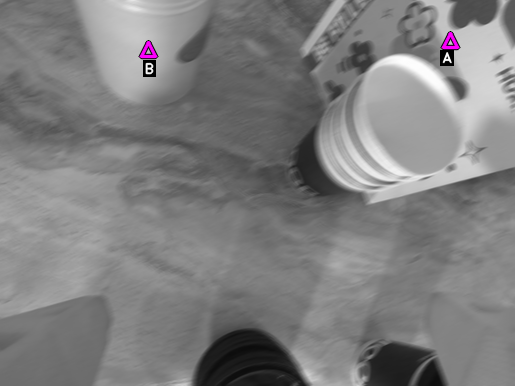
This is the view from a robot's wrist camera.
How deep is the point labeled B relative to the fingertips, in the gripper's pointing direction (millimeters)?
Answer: 188
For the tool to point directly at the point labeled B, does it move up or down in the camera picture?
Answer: up
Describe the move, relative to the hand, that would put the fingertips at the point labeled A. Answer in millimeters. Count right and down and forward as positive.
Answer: [140, -74, 197]
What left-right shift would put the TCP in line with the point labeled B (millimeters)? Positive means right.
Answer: -87
